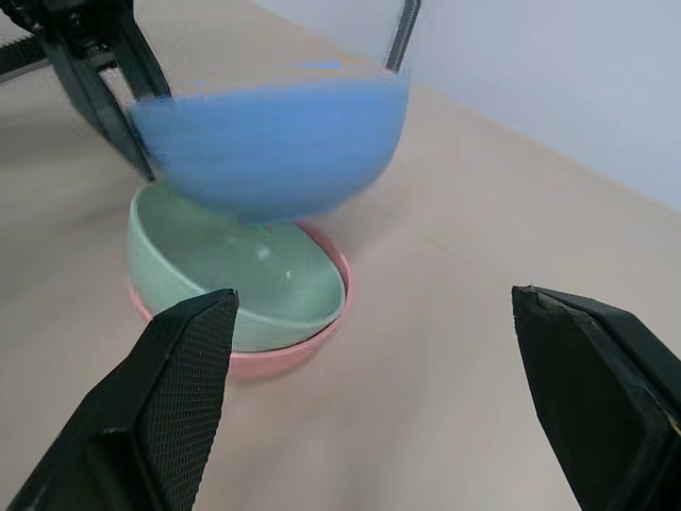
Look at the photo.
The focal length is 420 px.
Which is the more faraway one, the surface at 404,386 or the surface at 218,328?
the surface at 404,386
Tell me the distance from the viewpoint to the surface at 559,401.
0.078 m
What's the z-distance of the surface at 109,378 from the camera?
0.064 m
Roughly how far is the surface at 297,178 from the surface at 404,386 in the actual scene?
0.173 m
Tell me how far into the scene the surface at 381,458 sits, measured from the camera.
0.244 m
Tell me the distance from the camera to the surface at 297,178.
0.172 m
